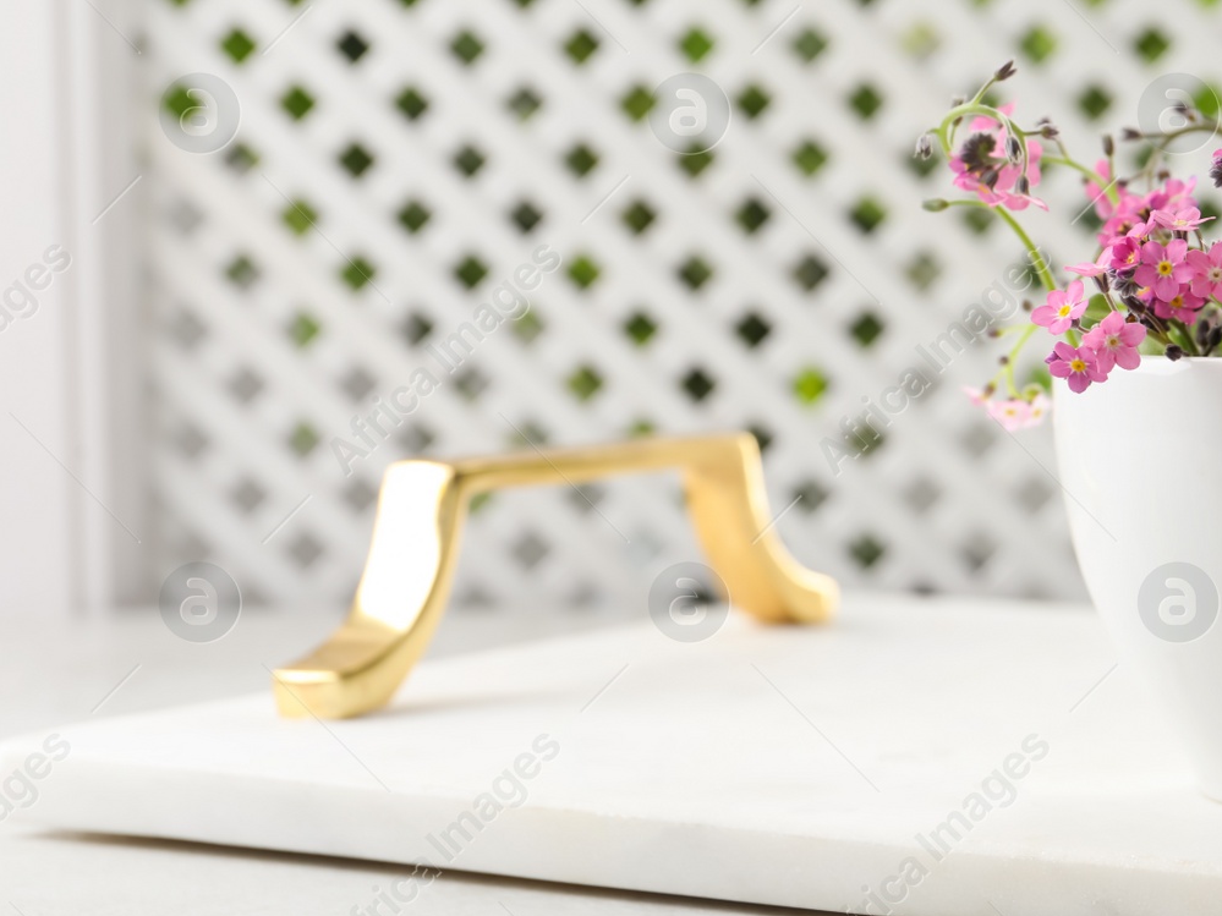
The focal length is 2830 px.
[INFO] the gold tray handle at (434,554) depth: 0.523m
